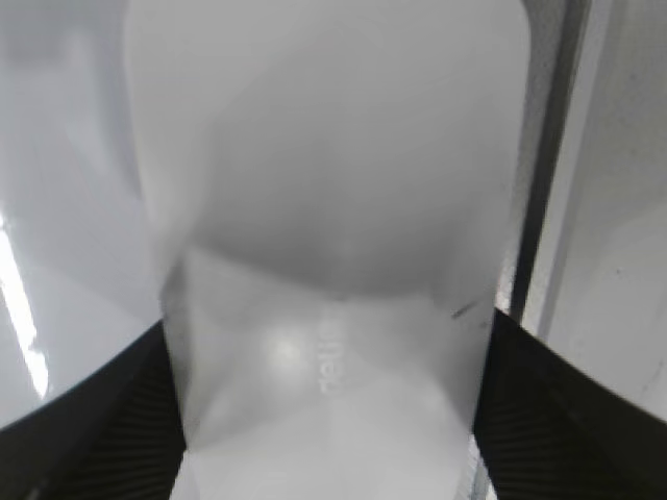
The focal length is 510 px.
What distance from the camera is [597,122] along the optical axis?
0.111 meters

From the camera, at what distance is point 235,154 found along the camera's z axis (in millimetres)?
80

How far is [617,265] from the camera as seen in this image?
0.127m

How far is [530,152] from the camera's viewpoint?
112 millimetres

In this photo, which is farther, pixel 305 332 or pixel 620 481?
pixel 305 332

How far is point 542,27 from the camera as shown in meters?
0.100

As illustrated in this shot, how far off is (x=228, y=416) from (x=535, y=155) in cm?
8.3

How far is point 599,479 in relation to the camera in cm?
6.6

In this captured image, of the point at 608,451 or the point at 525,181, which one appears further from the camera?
the point at 525,181

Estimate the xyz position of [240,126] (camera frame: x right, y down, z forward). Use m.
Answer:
(-0.015, -0.016, 0.078)

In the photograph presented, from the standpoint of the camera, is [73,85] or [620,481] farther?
[73,85]

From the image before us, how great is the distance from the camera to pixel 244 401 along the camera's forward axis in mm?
95

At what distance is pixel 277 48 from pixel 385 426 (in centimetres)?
6.9

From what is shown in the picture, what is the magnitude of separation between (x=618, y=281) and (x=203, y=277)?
10.3 cm

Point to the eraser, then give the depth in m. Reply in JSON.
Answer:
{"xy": [334, 260], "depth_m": 0.084}

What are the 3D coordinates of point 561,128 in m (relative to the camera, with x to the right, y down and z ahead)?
(0.048, -0.022, 0.110)

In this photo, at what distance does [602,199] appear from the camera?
0.119 m

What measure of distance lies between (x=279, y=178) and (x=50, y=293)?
76 mm
